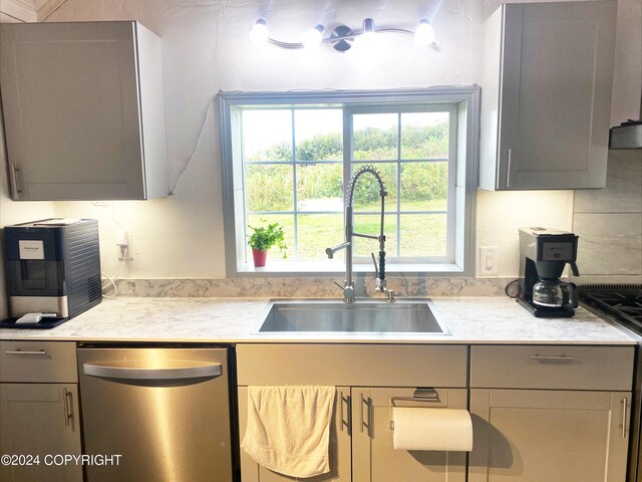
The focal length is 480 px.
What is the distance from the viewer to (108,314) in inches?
85.5

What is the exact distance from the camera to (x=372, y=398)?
1848mm

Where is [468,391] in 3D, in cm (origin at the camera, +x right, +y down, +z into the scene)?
(56, 57, 183)

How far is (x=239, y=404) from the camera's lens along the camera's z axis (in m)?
1.88

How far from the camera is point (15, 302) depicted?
6.79 ft

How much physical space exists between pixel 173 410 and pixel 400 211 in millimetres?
1432

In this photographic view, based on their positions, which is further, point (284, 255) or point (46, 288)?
point (284, 255)

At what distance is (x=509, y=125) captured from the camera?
6.44 ft

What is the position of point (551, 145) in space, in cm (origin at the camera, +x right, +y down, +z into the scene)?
(94, -39, 197)

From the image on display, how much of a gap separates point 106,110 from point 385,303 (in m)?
1.49

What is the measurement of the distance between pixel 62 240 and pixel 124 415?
2.50 ft

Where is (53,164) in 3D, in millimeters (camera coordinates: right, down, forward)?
(-1149, -330, 2074)

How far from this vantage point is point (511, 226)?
232 cm

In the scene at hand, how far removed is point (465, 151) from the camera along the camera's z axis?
89.5 inches

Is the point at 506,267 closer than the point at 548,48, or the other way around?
the point at 548,48

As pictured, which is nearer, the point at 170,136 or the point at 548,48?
the point at 548,48

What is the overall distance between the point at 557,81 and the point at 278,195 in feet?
4.56

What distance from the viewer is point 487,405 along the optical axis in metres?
1.82

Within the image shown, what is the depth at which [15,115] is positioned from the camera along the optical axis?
2.05 meters

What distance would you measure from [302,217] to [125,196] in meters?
0.90

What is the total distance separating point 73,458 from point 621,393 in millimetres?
2130
